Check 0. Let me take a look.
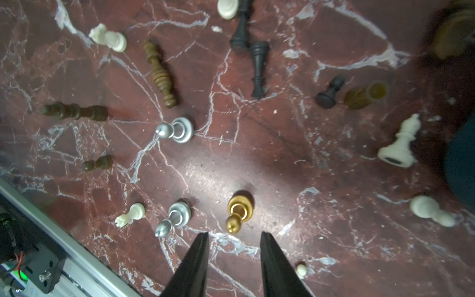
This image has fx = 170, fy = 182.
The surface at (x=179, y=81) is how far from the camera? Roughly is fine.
Close to 17 centimetres.
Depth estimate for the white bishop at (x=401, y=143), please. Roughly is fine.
It's roughly 12 centimetres from the lens.
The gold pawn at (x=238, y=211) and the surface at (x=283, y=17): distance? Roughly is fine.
Approximately 17 centimetres.
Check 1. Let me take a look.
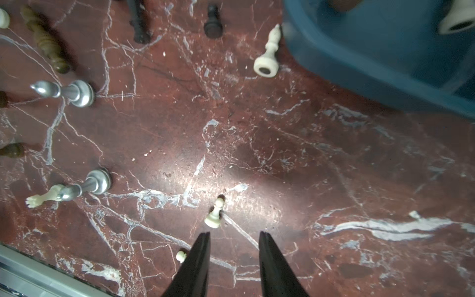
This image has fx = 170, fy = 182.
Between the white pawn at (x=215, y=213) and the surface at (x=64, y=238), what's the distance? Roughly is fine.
Around 20 centimetres.
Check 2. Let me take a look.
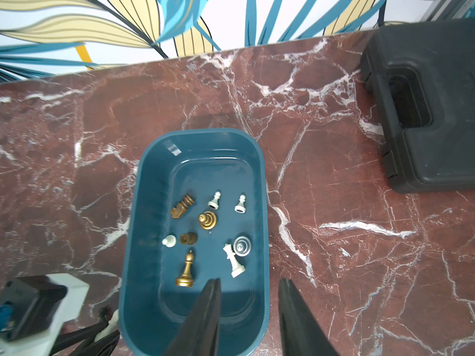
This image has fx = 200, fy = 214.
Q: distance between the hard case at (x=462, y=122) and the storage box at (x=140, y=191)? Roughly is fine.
Around 41 centimetres, point to point.
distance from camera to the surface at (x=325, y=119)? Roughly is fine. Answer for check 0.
Its depth is about 14 centimetres.
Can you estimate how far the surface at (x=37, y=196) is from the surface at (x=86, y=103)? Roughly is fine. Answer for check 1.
Around 10 centimetres.
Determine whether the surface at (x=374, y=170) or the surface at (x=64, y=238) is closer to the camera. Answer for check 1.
That's the surface at (x=374, y=170).
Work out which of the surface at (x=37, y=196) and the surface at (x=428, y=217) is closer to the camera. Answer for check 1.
The nearer one is the surface at (x=428, y=217).
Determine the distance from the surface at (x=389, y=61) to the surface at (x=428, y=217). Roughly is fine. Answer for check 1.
Close to 13 centimetres.
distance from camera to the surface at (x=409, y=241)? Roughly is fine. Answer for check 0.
14 centimetres from the camera.
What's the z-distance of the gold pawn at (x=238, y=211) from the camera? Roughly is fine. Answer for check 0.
Its depth is about 16 centimetres.
